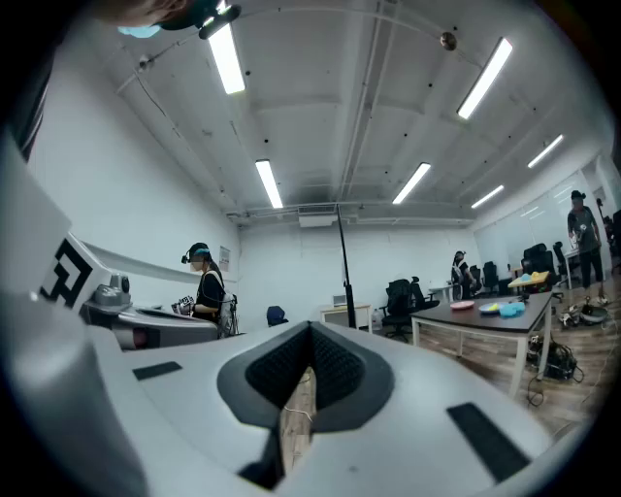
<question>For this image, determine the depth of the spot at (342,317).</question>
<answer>approx. 3.44 m</answer>
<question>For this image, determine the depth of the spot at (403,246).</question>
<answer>approx. 3.89 m</answer>
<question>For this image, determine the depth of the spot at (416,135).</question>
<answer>approx. 2.03 m</answer>
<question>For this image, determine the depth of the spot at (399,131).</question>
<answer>approx. 2.02 m</answer>
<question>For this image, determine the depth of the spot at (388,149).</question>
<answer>approx. 2.45 m</answer>
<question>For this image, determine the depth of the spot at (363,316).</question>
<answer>approx. 3.42 m</answer>
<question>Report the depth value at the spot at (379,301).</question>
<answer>approx. 3.49 m</answer>
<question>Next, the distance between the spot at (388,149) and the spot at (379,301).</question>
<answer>approx. 3.54 m</answer>
